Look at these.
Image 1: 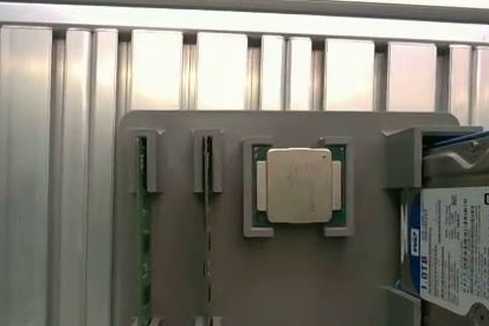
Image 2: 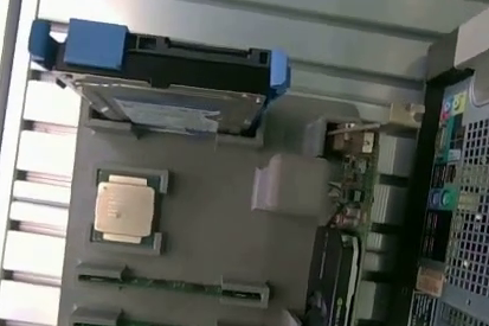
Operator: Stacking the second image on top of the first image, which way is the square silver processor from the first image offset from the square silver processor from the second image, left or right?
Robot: right
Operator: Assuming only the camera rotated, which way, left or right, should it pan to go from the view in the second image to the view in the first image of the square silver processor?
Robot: left
